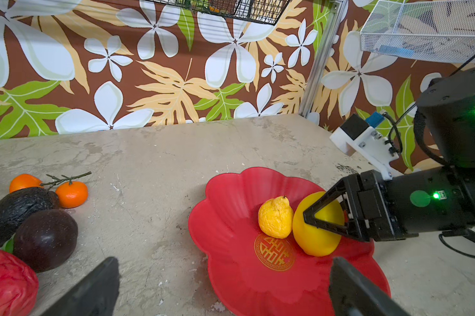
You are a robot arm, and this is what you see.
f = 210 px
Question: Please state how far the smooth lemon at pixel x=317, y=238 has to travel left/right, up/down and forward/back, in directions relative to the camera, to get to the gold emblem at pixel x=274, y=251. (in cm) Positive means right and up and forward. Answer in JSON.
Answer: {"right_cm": -5.3, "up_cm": -2.8, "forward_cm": 2.6}

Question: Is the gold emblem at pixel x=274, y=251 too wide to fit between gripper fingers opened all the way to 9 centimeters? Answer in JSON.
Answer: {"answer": false}

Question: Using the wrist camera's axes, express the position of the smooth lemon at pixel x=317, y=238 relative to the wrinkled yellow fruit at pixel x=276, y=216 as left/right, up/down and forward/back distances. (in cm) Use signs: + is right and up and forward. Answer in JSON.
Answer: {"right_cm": 4.9, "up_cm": -1.9, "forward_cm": -2.9}

